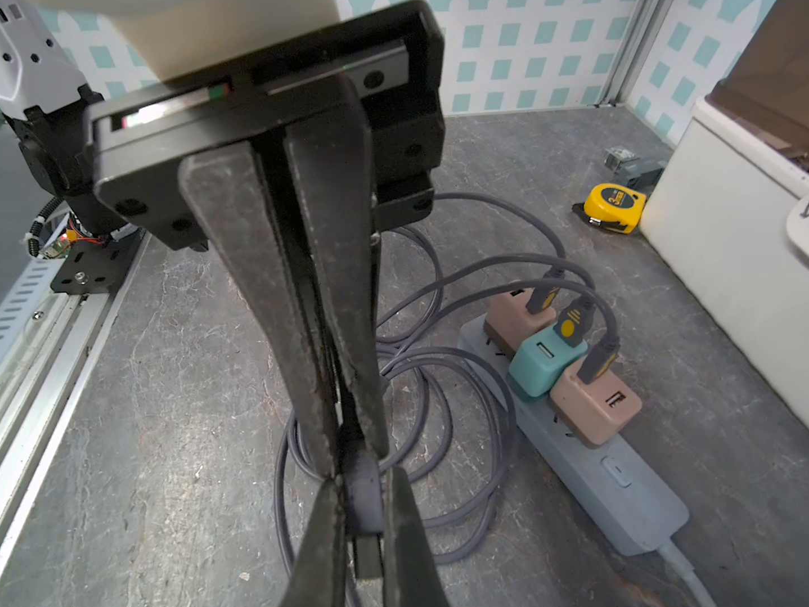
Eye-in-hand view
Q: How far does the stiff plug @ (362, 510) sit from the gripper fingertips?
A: 0.8 centimeters
